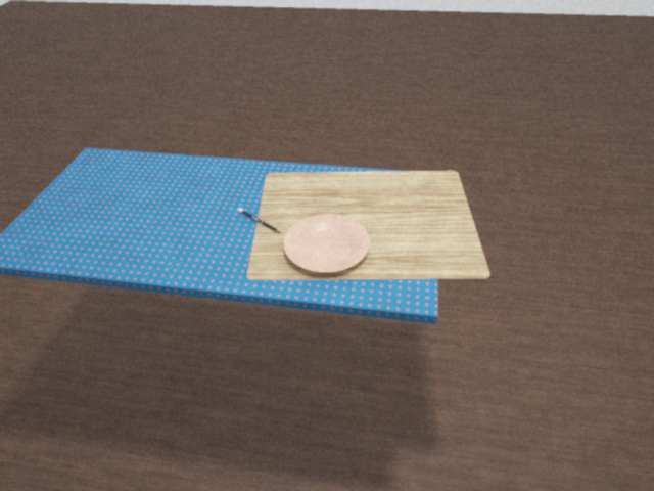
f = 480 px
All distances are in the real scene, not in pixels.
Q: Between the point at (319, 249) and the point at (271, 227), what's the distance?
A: 14.0 centimetres
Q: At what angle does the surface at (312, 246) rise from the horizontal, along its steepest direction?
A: 0 degrees
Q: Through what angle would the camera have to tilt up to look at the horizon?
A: 43 degrees
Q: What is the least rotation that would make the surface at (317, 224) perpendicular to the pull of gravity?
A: 23 degrees
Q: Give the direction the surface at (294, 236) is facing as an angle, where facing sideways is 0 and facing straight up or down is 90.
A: 67 degrees
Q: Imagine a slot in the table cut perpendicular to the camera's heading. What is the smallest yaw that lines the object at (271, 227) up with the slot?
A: 40 degrees
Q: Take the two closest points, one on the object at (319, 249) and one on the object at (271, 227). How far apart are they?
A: 2.7 centimetres
